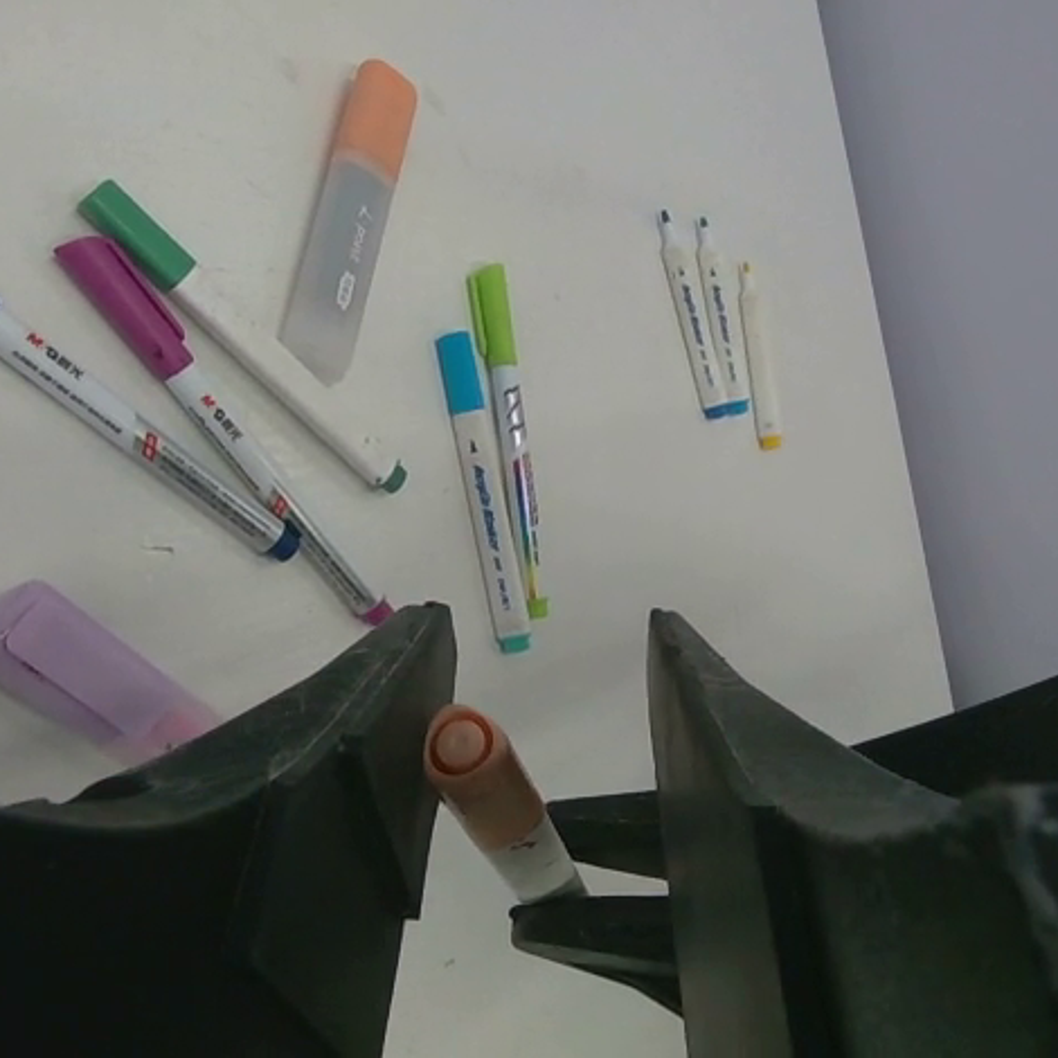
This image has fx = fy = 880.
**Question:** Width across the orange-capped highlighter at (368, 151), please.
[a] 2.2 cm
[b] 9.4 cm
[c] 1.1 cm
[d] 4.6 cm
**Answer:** a

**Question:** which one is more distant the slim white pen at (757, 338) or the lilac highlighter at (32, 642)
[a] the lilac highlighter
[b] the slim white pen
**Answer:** b

